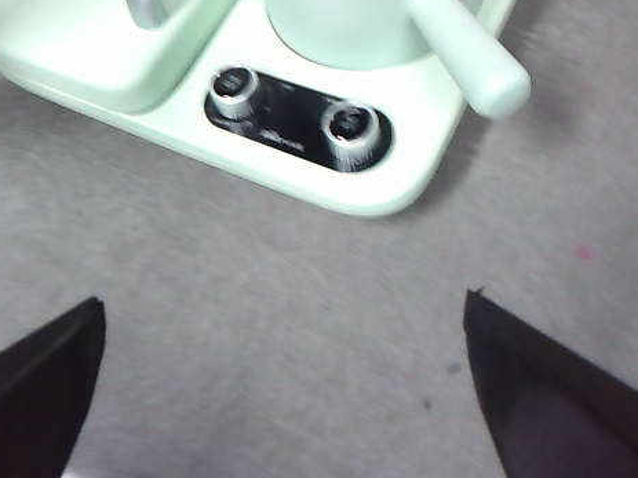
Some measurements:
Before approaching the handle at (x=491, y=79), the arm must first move 0.103 m to the right and 0.000 m up.
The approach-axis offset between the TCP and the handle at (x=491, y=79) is 0.203 m.
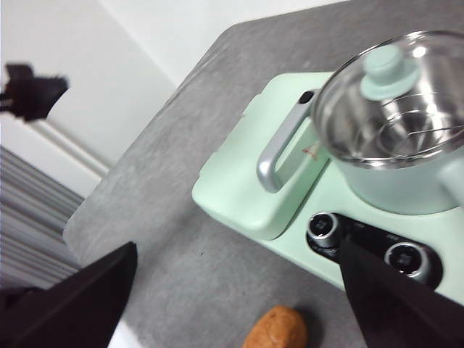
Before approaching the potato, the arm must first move 0.043 m to the right and 0.195 m down.
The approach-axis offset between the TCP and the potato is 0.148 m.
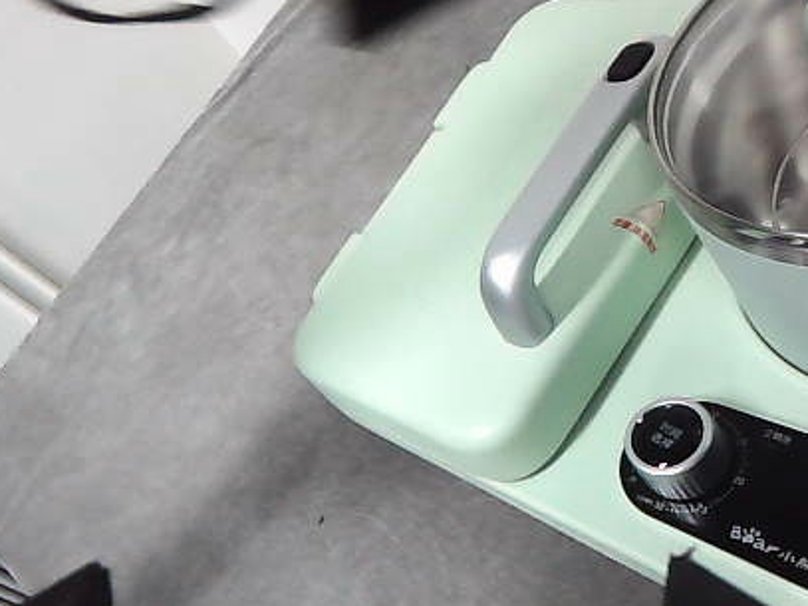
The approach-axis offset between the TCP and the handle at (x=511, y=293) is 0.234 m.
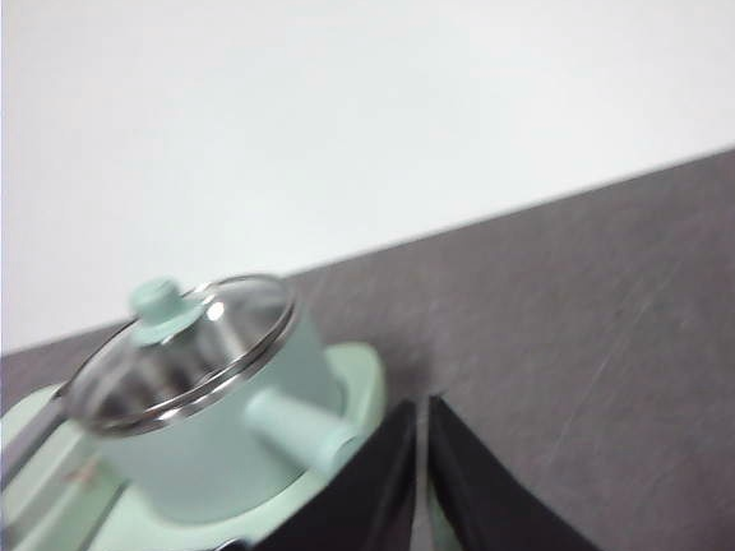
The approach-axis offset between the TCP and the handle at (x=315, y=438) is 0.132 m.
